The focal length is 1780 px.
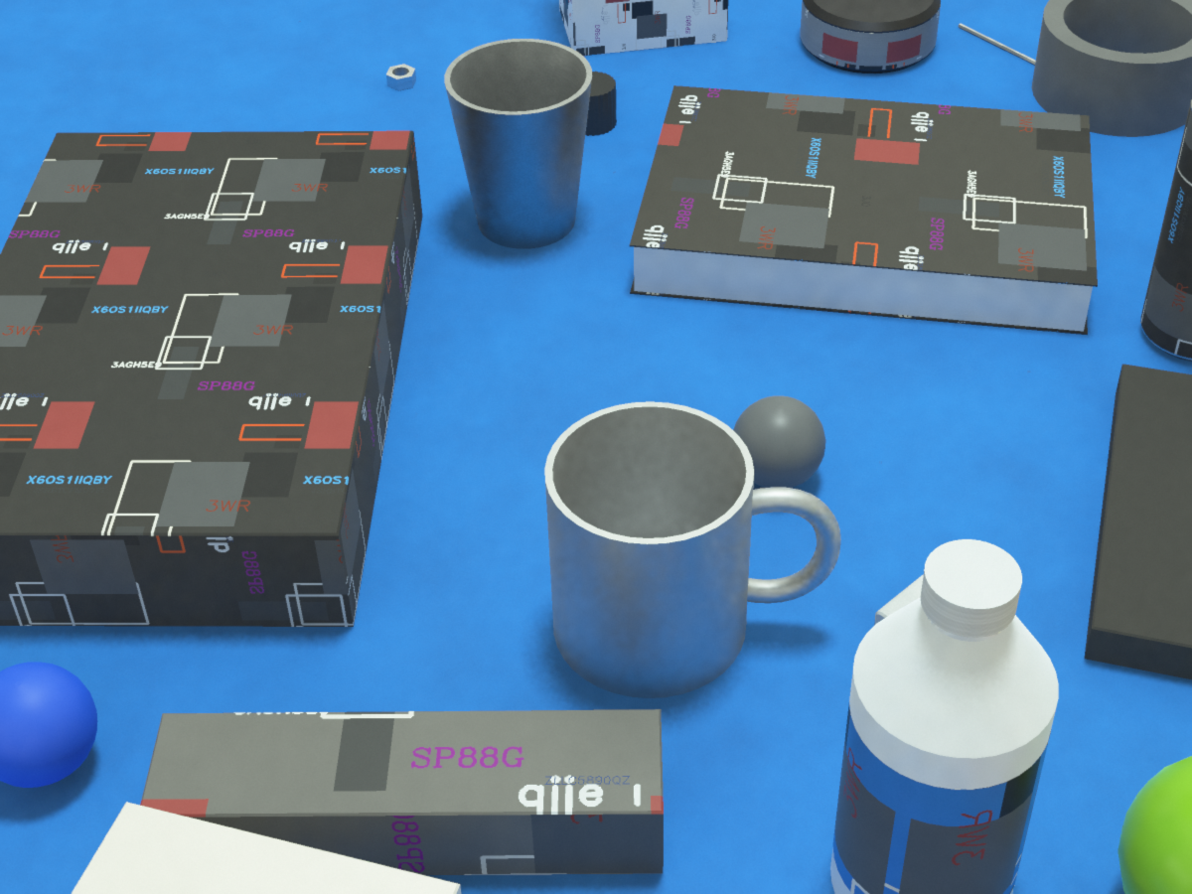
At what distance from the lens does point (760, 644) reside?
0.748 meters

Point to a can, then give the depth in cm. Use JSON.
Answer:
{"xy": [869, 33], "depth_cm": 106.9}

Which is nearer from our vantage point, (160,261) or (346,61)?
(160,261)

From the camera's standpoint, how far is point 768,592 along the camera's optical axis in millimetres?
737

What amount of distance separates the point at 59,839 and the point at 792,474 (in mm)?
344

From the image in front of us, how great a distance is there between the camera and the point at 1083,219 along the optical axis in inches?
36.17

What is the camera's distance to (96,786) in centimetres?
70.1

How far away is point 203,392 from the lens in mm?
791

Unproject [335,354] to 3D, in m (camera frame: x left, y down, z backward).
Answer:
(0.119, -0.042, -0.809)

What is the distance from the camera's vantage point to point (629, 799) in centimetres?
64.3

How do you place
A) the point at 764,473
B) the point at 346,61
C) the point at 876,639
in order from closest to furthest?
the point at 876,639 → the point at 764,473 → the point at 346,61

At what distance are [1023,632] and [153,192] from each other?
0.533 m

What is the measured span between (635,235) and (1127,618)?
32.7 centimetres

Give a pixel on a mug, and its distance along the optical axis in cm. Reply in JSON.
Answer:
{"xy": [670, 585], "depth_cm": 68.4}

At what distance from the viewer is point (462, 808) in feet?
2.106

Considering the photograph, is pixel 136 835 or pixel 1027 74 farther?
pixel 1027 74

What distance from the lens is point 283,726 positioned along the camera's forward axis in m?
0.672

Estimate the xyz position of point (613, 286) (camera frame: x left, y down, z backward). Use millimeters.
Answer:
(-9, -85, -936)

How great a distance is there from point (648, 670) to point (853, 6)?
0.531 meters
